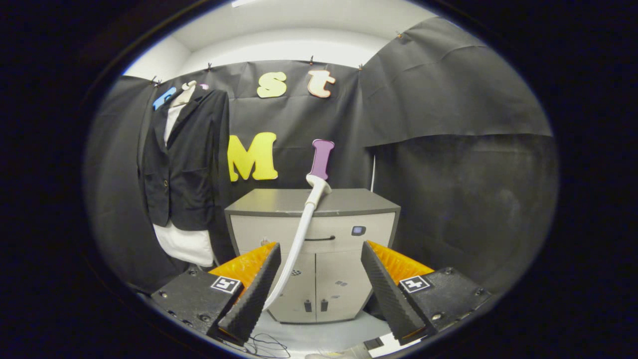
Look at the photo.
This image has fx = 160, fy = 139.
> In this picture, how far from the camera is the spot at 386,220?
0.443 meters.
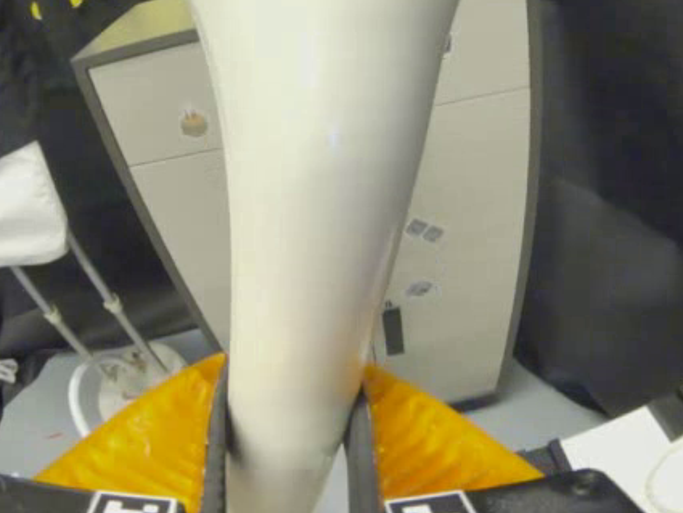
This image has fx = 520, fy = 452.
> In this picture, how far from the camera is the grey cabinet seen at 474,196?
0.279 meters.
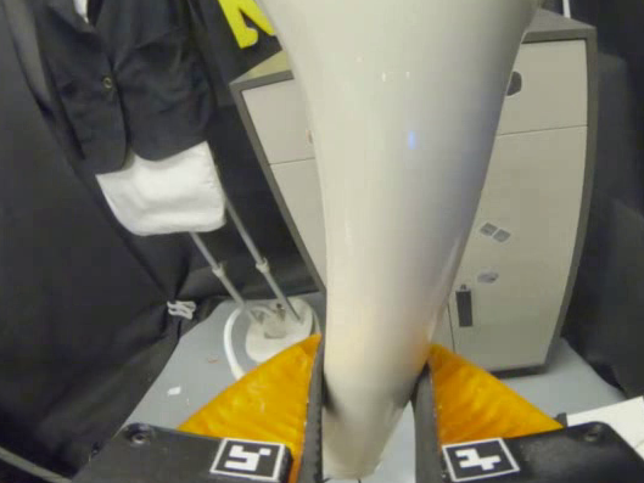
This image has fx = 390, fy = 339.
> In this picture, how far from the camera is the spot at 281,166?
0.260 meters.
